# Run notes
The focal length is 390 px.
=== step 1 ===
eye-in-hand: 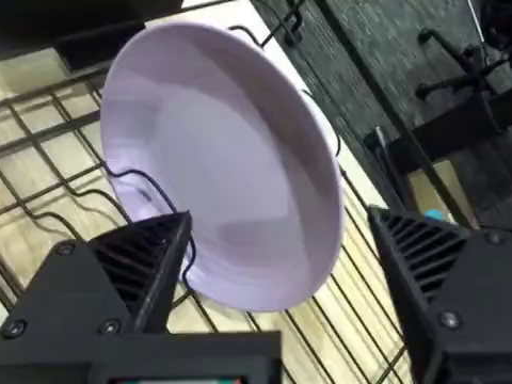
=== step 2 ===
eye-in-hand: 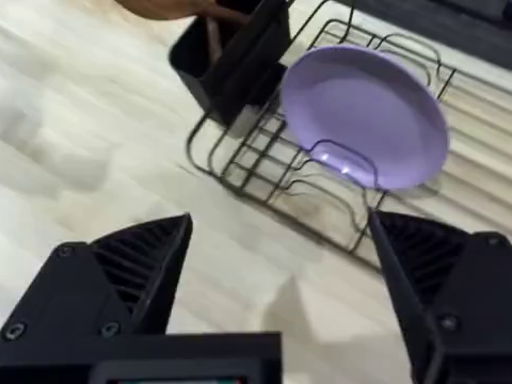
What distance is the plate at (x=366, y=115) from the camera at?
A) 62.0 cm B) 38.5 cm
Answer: B
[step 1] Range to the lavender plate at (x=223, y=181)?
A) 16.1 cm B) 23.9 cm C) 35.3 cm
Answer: B
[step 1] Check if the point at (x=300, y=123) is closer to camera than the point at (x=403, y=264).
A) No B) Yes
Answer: A
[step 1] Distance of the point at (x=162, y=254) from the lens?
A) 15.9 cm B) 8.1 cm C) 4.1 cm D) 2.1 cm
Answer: A
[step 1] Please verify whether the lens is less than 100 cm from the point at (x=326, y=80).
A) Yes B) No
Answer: B
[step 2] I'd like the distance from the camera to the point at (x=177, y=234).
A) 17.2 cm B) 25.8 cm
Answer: A
